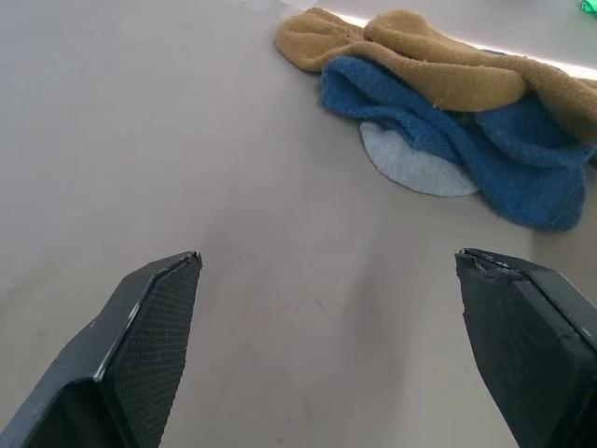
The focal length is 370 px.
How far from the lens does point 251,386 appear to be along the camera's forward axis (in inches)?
4.97

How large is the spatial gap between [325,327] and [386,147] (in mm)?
124

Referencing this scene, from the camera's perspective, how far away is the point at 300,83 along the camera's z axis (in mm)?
250

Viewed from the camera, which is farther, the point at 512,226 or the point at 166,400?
the point at 512,226

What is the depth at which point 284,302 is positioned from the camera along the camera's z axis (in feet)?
0.500

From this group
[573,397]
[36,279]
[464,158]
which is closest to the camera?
[573,397]

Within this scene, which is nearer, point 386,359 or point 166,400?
point 166,400

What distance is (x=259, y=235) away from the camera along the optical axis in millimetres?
170

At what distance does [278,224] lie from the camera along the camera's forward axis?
176 millimetres

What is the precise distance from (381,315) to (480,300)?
2.90 inches

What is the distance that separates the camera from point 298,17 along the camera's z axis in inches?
11.22

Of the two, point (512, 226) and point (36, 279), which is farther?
point (512, 226)

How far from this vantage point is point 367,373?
140 mm

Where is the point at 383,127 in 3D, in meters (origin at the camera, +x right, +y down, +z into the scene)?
(0.057, -0.061, 0.233)

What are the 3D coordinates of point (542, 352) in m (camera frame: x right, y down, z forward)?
(0.043, 0.022, 0.063)

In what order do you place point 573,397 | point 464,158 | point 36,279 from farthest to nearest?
1. point 464,158
2. point 36,279
3. point 573,397

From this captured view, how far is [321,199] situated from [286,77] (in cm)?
10.7

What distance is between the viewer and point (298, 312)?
0.151 meters

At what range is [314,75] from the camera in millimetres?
260

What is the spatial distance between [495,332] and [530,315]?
1.3 cm

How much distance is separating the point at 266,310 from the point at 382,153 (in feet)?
0.403

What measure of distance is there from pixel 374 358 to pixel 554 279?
0.283 ft

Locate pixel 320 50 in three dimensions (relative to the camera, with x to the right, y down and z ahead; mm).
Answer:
(19, -123, 261)
